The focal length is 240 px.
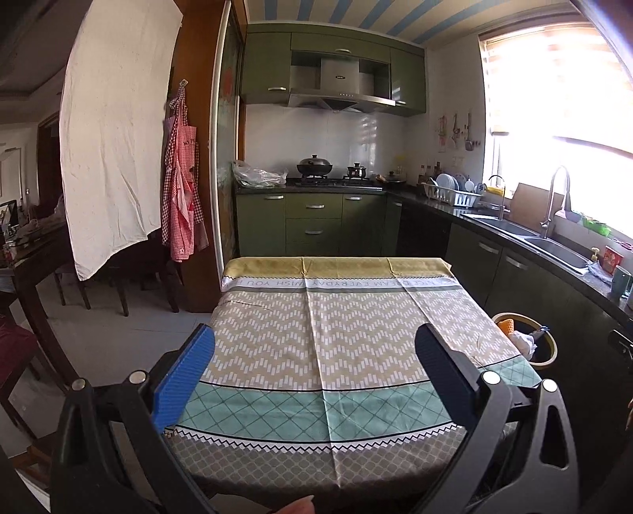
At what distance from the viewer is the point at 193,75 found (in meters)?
0.987

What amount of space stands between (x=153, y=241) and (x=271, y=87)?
5.010 ft

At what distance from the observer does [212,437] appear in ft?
0.711

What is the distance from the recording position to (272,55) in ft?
4.997

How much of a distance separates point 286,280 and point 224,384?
331mm

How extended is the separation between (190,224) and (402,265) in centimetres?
114.6

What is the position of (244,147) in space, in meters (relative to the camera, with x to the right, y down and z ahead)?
(-0.676, -1.087, 2.134)

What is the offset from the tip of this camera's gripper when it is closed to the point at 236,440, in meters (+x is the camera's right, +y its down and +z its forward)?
(-0.092, 0.180, 0.089)

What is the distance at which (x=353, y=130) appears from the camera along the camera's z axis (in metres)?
2.210

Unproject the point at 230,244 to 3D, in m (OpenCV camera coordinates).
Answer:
(-0.625, -0.113, 1.758)

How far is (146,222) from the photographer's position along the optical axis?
3.237 ft

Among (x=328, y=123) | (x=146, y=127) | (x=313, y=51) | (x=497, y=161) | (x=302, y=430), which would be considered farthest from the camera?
(x=328, y=123)

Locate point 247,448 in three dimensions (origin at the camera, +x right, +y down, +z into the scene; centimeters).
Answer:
(-7.6, 21.9, 21.1)

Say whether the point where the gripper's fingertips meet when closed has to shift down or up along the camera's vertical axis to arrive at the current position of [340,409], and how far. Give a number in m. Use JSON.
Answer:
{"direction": "down", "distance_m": 0.161}

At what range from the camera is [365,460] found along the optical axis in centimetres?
20.1

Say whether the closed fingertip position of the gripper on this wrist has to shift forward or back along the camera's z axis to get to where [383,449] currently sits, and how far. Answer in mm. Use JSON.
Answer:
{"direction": "forward", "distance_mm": 81}

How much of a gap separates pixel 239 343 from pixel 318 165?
185.8cm

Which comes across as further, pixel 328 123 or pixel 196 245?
pixel 328 123

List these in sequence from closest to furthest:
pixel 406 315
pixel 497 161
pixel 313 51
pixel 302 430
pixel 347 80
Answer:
pixel 302 430 < pixel 406 315 < pixel 497 161 < pixel 313 51 < pixel 347 80

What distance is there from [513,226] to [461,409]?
1545mm

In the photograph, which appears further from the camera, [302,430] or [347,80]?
[347,80]

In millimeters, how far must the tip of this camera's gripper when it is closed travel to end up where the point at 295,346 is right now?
282

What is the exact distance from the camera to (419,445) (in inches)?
8.25

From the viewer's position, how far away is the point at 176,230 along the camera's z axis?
1.190 meters

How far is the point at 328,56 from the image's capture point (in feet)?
5.345

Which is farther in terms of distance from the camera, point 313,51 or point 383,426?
point 313,51

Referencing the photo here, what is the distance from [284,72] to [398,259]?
190.5 cm
